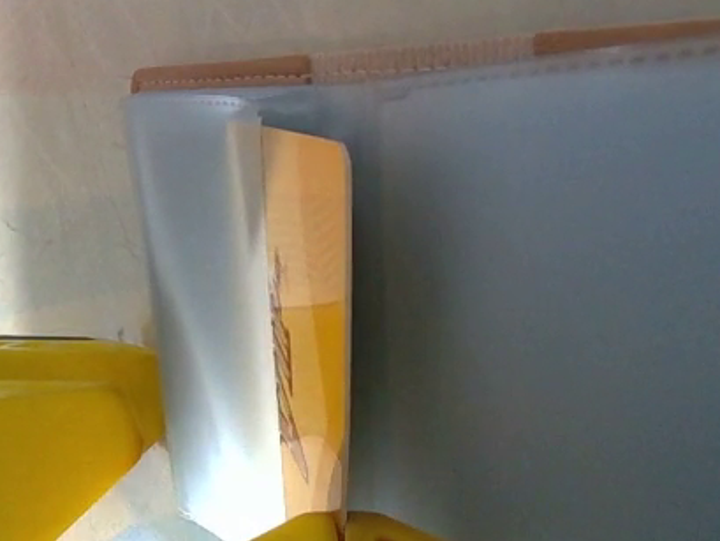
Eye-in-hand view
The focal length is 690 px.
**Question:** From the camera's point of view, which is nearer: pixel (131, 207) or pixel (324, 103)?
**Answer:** pixel (324, 103)

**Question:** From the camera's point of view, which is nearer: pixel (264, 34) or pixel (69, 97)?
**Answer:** pixel (264, 34)

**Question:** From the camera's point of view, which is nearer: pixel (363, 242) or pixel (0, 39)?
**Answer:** pixel (363, 242)

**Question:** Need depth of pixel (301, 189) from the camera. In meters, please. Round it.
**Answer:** 0.10

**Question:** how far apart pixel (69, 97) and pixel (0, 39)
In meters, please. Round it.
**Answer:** 0.05

